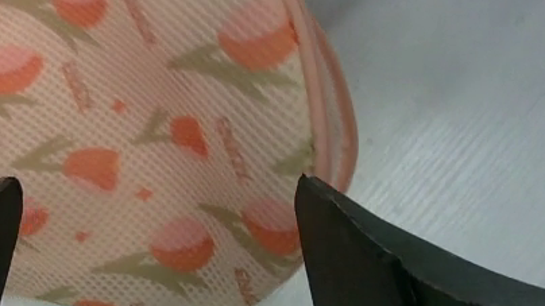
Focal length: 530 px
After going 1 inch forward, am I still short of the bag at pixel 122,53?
yes
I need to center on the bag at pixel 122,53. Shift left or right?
left
